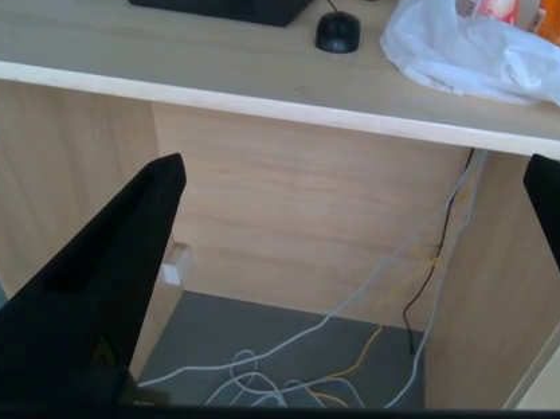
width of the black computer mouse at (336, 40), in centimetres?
About 5.0 cm.
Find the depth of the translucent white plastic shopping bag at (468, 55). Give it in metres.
About 0.427 m.
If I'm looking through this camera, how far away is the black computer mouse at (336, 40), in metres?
About 0.509 m.
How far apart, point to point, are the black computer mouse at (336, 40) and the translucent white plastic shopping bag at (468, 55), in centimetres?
About 15.6 cm.
